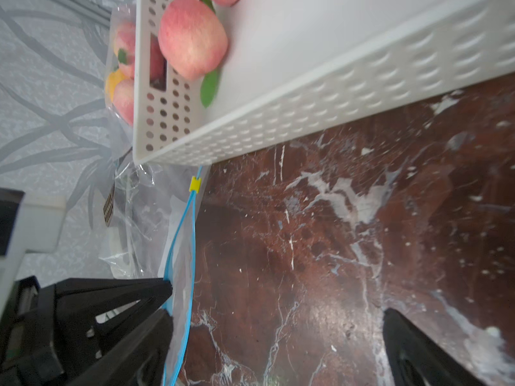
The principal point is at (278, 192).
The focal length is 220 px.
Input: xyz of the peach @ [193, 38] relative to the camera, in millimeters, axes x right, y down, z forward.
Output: (-86, -155, 229)
